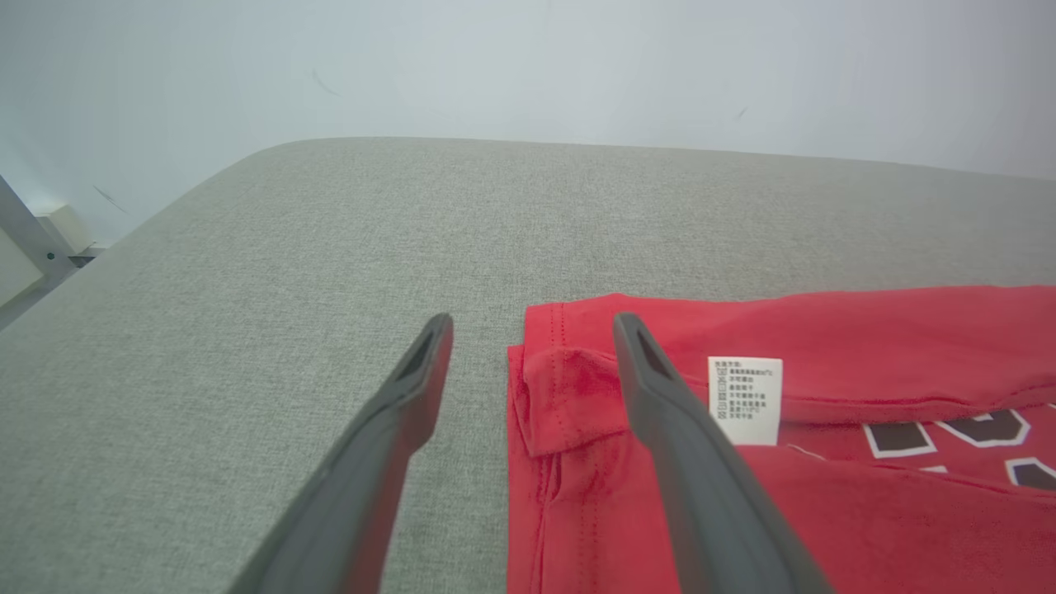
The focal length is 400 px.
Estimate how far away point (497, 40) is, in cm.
51.1
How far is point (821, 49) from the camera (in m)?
0.492
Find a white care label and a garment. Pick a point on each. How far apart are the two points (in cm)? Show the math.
White care label: pixel (742, 376), depth ≈ 14.8 cm
Garment: pixel (911, 522), depth ≈ 13.2 cm
Offset across the image ≈ 7.3 cm
Depth offset = 14.8 − 13.2 = 1.6 cm
Straight-line distance = √(offset across the image² + depth offset²) = √(7.3² + 1.6²) = 7.5 cm
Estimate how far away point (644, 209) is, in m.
0.280
